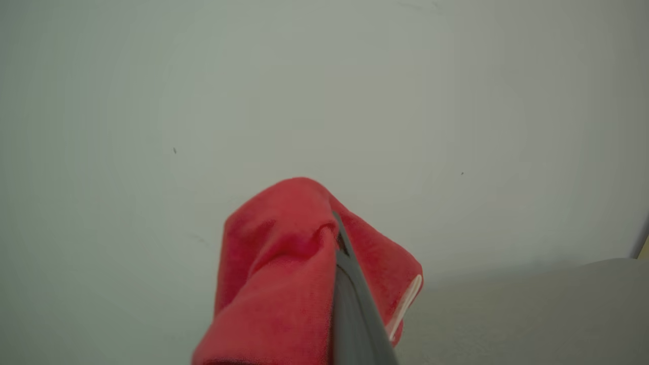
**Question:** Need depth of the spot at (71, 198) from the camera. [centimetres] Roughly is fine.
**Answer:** 38 cm

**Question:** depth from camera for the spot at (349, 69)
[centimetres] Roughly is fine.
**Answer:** 40 cm

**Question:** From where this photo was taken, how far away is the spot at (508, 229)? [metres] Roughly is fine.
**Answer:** 0.56 m

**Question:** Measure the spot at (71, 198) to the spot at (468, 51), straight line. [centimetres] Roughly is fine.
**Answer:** 70 cm

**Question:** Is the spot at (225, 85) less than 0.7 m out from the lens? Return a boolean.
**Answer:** True

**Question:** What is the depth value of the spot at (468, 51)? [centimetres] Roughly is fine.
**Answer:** 42 cm

